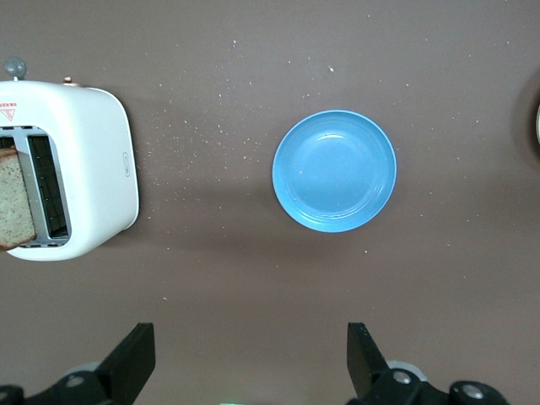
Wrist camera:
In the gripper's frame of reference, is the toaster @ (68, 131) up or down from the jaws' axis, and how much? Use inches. 5.1 up
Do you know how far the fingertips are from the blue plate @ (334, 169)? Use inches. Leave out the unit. 16.1
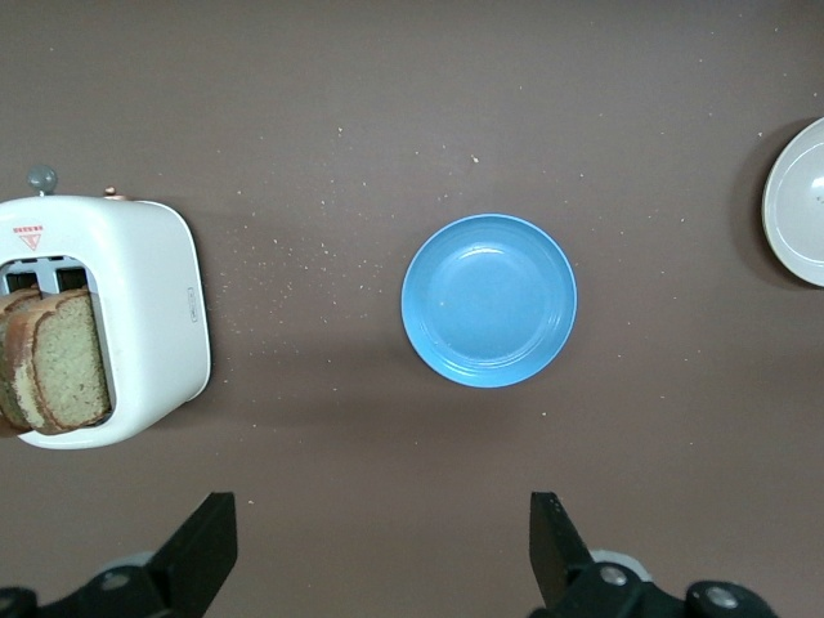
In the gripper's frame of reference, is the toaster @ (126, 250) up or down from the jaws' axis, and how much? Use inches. 3.7 up
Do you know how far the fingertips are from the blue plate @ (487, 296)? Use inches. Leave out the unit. 17.0
